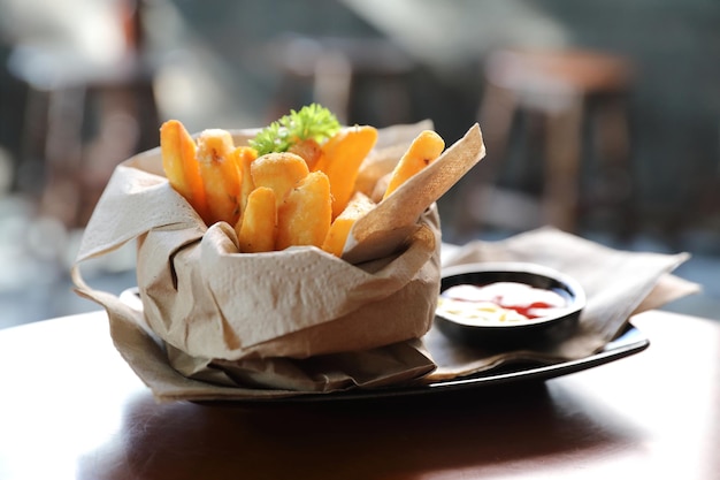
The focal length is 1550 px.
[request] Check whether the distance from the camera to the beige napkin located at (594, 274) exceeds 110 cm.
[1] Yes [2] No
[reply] 2
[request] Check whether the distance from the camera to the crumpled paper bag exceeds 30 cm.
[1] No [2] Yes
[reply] 2
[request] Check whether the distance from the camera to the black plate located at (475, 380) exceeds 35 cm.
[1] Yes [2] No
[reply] 1
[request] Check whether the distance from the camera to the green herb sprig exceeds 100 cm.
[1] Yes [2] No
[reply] 2
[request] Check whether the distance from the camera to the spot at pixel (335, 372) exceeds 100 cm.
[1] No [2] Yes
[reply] 1
